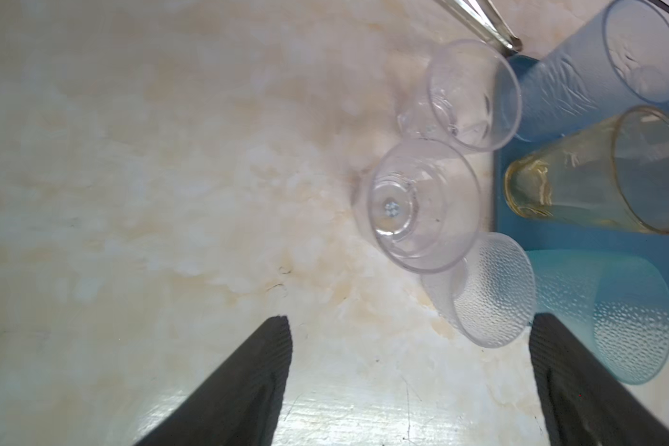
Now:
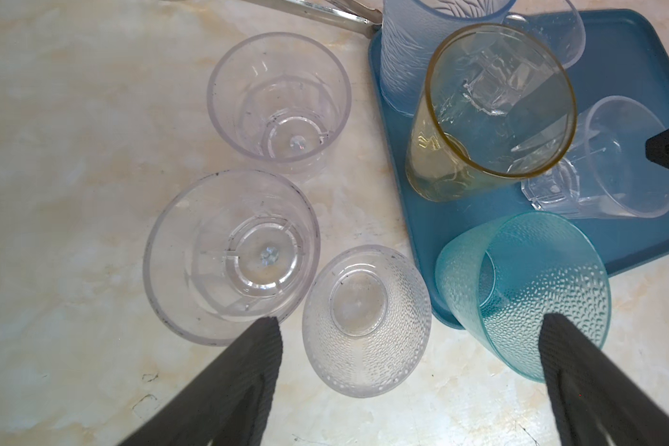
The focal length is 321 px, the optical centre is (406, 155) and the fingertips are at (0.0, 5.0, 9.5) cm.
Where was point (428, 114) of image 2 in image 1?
[607, 162]
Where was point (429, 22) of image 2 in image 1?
[616, 91]
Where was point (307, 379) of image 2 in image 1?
[394, 318]
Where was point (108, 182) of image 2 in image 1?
[284, 99]
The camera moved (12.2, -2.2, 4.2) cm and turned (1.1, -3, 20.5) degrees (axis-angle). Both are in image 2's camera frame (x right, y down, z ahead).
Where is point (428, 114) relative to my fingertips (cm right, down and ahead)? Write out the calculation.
Match in image 1: (607, 162)
Lens distortion: small
Corrected for the turn = (607, 162) rotated by (-1.1, 3, -20.5) degrees = (621, 92)
Parallax in x = 621 - 428 = 193 px
Pixels from centre = 621 - 406 = 215 px
Depth = (focal length * move right - pixels from centre * move ahead) / parallax = (321 * 12.2 - 215 * 4.2) / 193 = (3916.2 - 903) / 193 = 3013.2 / 193 = 15.6 cm
Right of the camera = (x - centre x) * depth / focal length = (428 - 406) * 15.6 / 321 = 1.1 cm
Down from the camera = (y - centre y) * depth / focal length = (114 - 155) * 15.6 / 321 = -2.0 cm
From the fingertips = (right, down, depth) - fingertips = (1.1, -2.0, 15.6) - (0.0, 5.0, 9.5) = (1.1, -7.0, 6.1) cm
Between the fingers? no
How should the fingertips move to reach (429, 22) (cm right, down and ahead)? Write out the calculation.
Match in image 1: (616, 91)
Lens distortion: small
Corrected for the turn = (616, 91) rotated by (-1.1, 3, -20.5) degrees = (603, 21)
Parallax in x = 603 - 429 = 174 px
Pixels from centre = 603 - 406 = 197 px
Depth = (focal length * move right - pixels from centre * move ahead) / parallax = (321 * 12.2 - 197 * 4.2) / 174 = (3916.2 - 827.4) / 174 = 3088.8 / 174 = 17.8 cm
Right of the camera: about 1.3 cm
Down from the camera: about -6.9 cm
From the fingertips = (right, down, depth) - fingertips = (1.3, -6.9, 17.8) - (0.0, 5.0, 9.5) = (1.3, -11.9, 8.3) cm
Between the fingers? no
